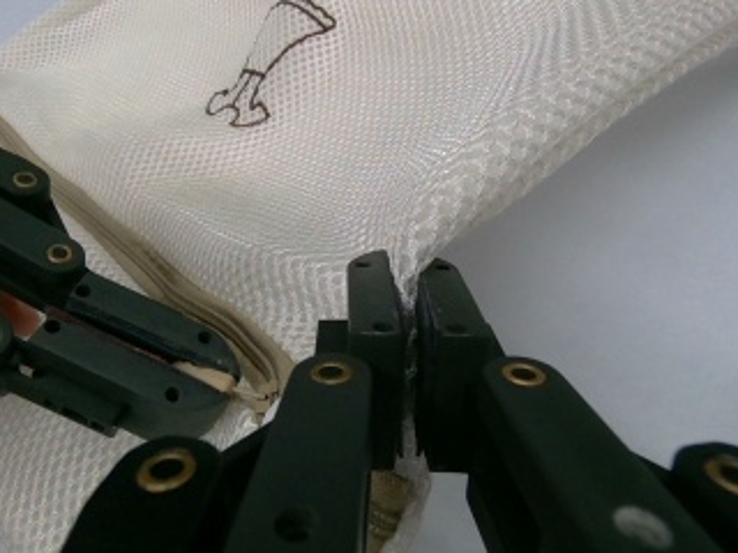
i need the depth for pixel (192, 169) Approx. 22.1cm
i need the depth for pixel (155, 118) Approx. 24.6cm
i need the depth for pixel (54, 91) Approx. 27.9cm
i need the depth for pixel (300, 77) Approx. 23.3cm
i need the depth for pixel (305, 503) Approx. 5.0cm
